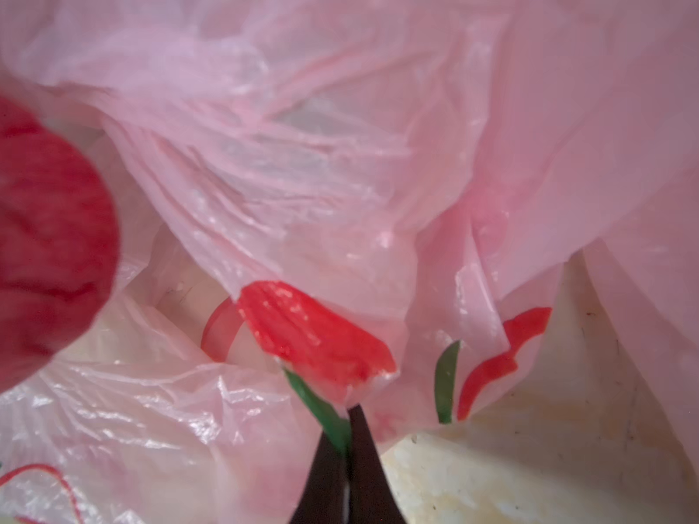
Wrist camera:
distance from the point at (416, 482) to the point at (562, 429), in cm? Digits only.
6.9
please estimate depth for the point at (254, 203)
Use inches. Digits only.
2.5
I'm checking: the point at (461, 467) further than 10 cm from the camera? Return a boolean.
true
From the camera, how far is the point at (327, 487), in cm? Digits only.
6.3
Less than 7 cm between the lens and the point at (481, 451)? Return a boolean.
false
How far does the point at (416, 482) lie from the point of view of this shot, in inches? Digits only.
5.7
